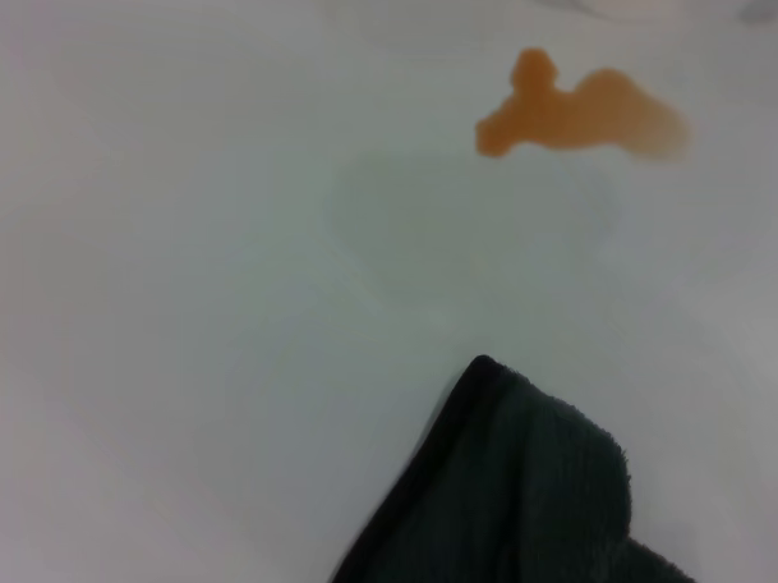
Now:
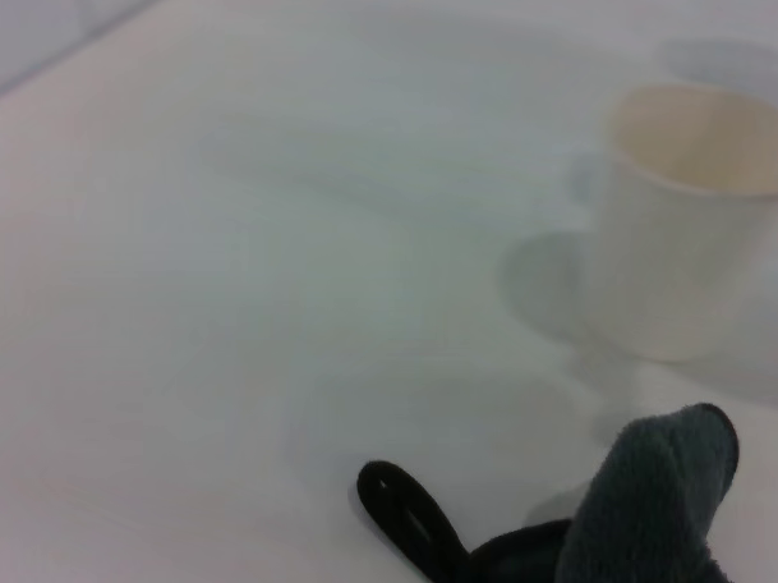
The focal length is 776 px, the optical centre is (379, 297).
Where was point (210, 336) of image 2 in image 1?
out of view
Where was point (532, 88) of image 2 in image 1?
out of view
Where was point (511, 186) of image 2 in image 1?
out of view
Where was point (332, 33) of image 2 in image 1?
out of view
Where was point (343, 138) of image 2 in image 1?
out of view
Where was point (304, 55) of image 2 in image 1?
out of view
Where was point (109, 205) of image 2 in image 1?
out of view
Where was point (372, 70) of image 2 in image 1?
out of view
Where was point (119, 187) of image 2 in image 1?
out of view
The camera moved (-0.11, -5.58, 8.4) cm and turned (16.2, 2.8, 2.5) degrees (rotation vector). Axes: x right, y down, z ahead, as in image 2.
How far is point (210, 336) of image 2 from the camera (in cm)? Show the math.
Same point in image 1: out of view, so can't triangulate
Depth by eye ≈ 28.8 cm
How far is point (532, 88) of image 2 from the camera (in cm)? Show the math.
Same point in image 1: out of view, so can't triangulate
Depth by eye ≈ 44.4 cm
